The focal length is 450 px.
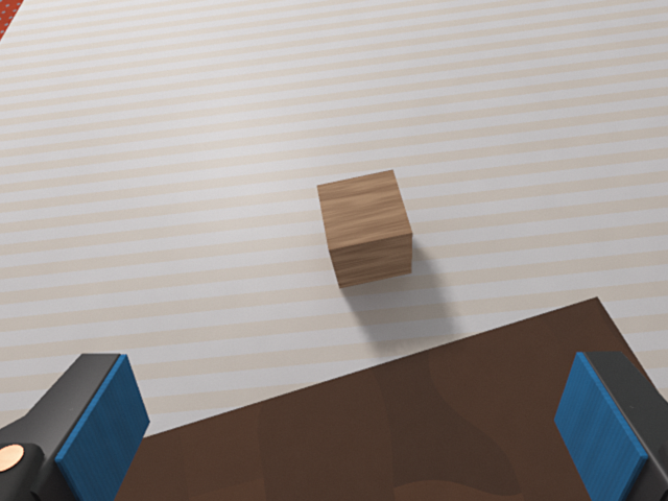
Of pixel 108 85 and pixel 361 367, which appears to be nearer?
pixel 361 367

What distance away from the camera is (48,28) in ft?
1.284

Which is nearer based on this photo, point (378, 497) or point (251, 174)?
point (378, 497)

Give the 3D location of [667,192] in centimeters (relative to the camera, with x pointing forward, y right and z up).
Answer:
(22.7, 17.6, 3.1)

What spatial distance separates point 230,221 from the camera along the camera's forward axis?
10.09 inches

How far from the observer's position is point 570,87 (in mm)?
276

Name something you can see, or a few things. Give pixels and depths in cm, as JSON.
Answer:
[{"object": "cube", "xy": [366, 229], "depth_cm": 19.6}]

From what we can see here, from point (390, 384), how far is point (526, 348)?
0.207 feet

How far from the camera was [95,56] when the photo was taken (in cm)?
36.0

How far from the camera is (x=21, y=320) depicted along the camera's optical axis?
0.241m

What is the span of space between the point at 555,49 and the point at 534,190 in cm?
12.5

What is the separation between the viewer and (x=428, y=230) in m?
0.235

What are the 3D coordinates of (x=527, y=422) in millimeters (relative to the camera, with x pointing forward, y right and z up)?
(180, 80, -71)

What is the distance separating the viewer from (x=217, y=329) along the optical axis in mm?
222

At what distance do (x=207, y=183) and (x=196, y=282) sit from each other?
0.223 ft

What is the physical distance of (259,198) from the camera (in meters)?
0.262

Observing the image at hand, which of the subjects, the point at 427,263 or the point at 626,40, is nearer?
the point at 427,263

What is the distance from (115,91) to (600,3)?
35.9 centimetres
